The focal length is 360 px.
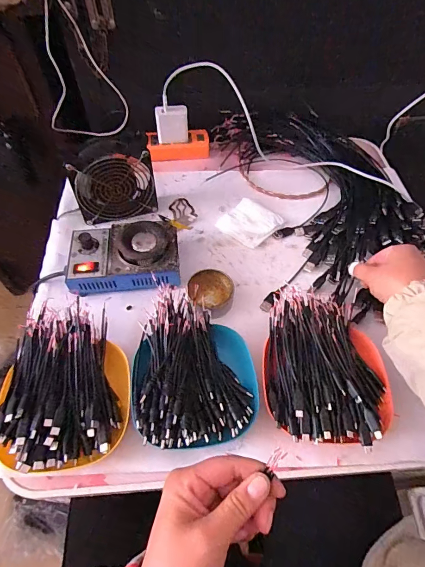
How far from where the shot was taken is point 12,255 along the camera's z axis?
1095mm

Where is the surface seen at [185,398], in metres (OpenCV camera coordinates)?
(-0.028, 0.120, 0.376)

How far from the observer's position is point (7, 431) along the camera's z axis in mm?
356

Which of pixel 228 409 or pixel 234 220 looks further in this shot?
pixel 234 220

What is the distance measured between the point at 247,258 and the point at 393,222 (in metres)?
0.217

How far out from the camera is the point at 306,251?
54.5cm

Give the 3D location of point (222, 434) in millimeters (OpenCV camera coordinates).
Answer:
(11, 159, 379)

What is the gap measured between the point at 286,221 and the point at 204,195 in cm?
15.0

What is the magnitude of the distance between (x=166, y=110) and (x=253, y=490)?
0.589 meters

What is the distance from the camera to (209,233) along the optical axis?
1.875 ft

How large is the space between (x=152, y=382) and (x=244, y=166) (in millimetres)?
436

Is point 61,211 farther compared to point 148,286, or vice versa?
point 61,211

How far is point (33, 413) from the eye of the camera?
14.24 inches

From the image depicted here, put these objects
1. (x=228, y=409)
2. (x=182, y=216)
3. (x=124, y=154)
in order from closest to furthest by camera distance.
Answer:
(x=228, y=409) → (x=124, y=154) → (x=182, y=216)

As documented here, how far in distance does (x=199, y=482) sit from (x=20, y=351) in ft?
0.875

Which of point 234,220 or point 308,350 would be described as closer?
point 308,350

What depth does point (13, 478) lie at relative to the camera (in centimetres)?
37.2

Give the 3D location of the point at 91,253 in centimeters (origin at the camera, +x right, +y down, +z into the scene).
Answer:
(-16.7, -4.1, 50.0)

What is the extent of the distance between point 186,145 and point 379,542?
0.642m

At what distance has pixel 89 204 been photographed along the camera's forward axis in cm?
55.0

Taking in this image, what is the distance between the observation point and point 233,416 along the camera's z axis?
37.1cm

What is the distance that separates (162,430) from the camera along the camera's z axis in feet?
1.182

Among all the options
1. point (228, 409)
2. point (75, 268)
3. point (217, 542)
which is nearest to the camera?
point (217, 542)
